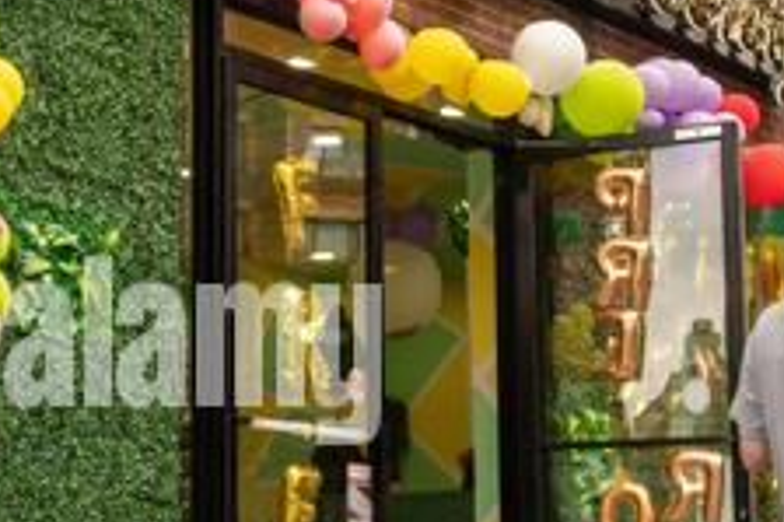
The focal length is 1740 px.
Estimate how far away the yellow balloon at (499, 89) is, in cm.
705.1
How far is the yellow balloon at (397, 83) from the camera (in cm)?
695.3
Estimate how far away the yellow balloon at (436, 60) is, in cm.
688.3
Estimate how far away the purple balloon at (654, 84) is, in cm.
789.6
